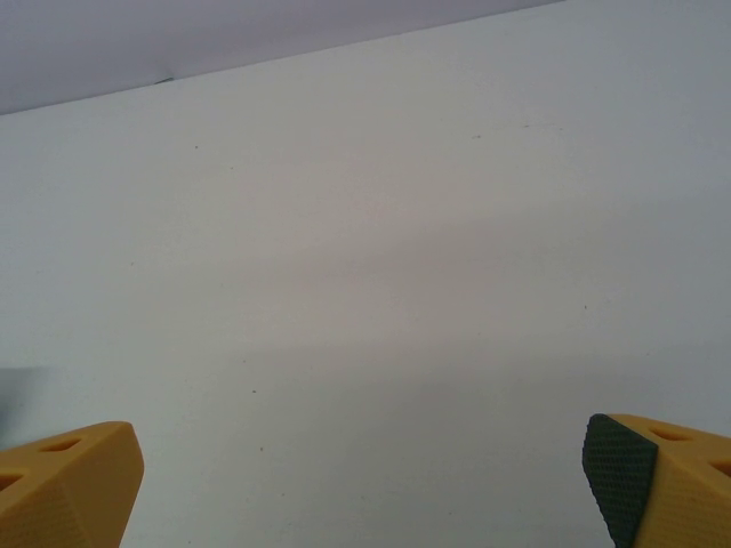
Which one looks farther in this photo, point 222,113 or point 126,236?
point 222,113

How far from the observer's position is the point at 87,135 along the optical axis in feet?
1.18

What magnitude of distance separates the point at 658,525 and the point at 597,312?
117 mm

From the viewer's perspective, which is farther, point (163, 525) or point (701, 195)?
point (701, 195)

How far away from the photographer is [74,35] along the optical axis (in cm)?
40.8

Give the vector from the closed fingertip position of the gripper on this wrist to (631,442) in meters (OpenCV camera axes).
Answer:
(0.047, -0.005, -0.013)

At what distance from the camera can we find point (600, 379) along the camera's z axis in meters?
0.16

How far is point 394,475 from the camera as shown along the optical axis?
0.502 ft

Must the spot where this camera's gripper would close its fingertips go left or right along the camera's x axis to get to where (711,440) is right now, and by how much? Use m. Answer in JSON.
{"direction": "right", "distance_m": 0.059}

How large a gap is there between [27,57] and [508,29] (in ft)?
1.46

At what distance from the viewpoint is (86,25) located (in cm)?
40.1

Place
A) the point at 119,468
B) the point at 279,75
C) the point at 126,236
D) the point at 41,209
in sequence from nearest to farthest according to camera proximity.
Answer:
the point at 119,468
the point at 126,236
the point at 41,209
the point at 279,75

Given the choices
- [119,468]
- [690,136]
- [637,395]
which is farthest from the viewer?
[690,136]

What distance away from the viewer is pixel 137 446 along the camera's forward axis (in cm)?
9.1

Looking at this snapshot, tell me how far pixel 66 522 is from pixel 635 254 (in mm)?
210

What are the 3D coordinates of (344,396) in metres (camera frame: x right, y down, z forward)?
(-0.009, 0.048, 0.175)

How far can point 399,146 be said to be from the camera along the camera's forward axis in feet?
0.89

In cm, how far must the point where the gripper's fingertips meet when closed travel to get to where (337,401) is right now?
8.3

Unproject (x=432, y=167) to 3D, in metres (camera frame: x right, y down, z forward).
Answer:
(0.037, -0.061, 0.254)

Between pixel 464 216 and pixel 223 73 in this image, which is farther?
pixel 223 73

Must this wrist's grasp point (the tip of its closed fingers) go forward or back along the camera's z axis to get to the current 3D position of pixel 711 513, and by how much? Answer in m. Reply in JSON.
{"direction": "back", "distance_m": 0.031}

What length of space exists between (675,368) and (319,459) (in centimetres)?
13.3

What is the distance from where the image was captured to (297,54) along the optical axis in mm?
400

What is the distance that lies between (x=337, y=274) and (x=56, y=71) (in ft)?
1.36

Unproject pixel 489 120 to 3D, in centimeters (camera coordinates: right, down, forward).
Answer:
(7.5, -9.4, 27.3)

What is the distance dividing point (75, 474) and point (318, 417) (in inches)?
4.14

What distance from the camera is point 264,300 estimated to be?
0.21 metres
